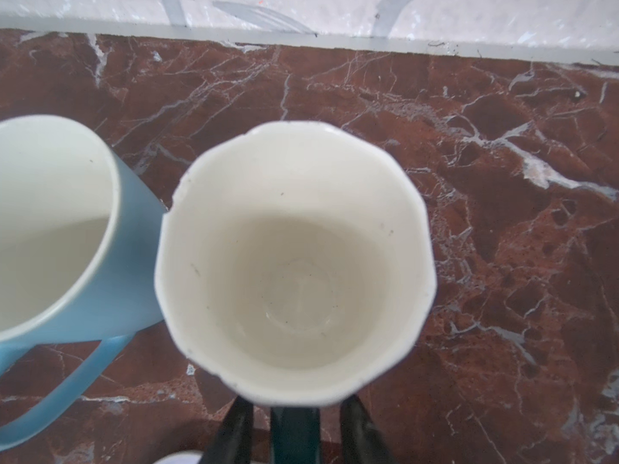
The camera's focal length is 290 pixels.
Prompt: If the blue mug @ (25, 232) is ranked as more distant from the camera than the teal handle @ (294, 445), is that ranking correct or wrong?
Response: Correct.

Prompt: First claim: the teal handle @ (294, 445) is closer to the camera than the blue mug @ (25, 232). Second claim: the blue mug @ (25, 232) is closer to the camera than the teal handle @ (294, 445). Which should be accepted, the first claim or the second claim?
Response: The first claim.

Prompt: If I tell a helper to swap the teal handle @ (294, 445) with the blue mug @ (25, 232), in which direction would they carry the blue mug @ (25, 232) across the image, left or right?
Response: Right.

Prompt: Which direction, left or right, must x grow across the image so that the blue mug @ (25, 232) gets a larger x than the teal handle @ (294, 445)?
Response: Left.

